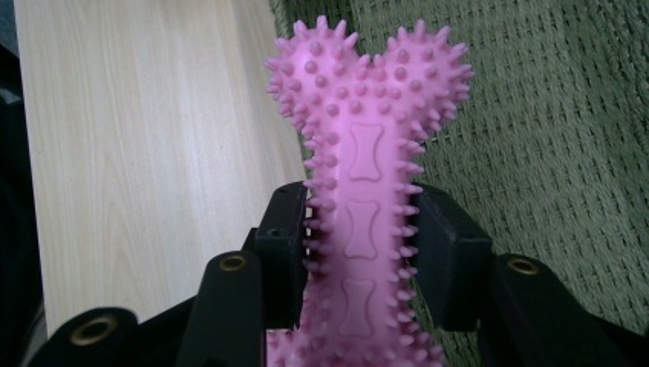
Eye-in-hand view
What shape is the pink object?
Bone
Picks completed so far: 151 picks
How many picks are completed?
So far, 151 picks have been completed.
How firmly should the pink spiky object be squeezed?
Gently
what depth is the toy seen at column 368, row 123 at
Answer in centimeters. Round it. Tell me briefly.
I'd estimate 8cm.
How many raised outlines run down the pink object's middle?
Three raised outlines
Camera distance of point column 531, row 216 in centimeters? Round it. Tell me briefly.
About 26cm from the camera.
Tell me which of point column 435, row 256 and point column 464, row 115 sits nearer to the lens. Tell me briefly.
Going with point column 435, row 256.
